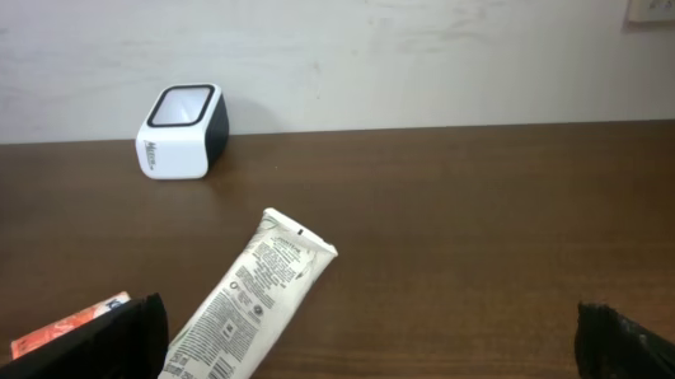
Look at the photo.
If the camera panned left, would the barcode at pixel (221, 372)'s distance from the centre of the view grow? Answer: No
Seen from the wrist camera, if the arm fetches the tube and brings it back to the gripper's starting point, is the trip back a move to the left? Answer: No
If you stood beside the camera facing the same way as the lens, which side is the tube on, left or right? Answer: Left
